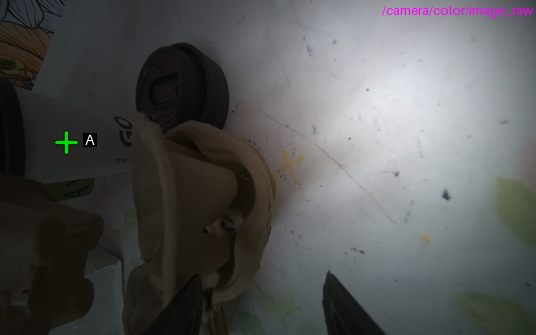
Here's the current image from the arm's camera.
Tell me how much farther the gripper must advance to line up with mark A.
103 mm.

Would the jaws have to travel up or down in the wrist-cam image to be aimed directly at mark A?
Up.

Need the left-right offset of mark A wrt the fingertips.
173 mm to the left.

